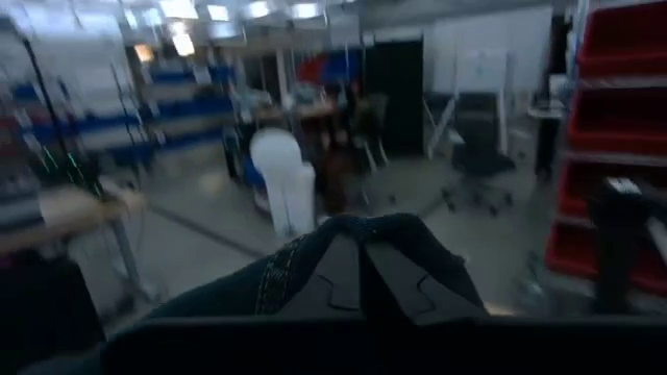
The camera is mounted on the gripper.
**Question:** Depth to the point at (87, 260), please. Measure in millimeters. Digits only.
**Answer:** 2588

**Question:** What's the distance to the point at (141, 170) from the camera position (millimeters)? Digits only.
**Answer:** 3764

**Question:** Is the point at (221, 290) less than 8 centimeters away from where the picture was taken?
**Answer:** No

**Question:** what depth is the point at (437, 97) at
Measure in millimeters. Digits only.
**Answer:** 3802

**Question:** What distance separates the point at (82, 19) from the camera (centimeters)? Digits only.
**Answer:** 318.8

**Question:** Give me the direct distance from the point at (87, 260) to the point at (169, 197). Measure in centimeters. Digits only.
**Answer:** 137.4

